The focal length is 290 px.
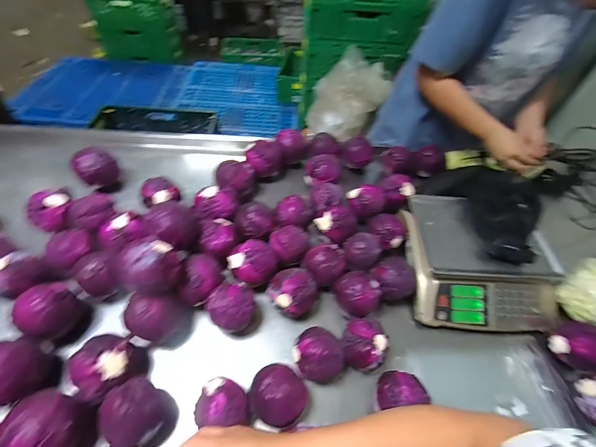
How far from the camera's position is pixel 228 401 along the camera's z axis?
1.531 ft

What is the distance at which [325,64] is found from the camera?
1.355 metres

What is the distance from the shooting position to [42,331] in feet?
1.771

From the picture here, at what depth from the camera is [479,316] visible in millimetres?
615

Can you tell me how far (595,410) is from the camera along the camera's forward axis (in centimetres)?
48.9

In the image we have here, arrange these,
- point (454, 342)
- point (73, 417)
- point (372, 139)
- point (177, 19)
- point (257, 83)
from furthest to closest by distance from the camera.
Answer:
point (177, 19) > point (257, 83) > point (372, 139) > point (454, 342) > point (73, 417)

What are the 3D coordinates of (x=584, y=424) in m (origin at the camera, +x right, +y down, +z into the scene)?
(0.507, 0.356, 0.509)

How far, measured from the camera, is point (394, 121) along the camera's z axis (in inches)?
36.36

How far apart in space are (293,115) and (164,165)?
1.008m

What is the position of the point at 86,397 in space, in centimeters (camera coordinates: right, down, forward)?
(-35.5, 29.3, 48.3)

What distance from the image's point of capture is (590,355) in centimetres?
52.5

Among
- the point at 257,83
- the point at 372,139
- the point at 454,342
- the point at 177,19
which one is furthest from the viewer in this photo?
the point at 177,19

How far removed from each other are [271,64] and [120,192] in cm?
167.9

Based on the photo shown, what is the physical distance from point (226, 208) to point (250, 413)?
43.9cm

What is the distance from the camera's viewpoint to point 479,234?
0.657 m

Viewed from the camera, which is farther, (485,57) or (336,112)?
(336,112)

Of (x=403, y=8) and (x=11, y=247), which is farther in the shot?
(x=403, y=8)

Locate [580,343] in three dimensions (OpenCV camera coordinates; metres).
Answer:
(0.531, 0.226, 0.540)

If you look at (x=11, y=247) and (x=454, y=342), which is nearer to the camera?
(x=454, y=342)

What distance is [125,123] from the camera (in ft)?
4.438

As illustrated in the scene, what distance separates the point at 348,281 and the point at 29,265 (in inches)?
25.51

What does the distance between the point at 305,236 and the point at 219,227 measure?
0.669 ft

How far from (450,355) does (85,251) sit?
2.695ft
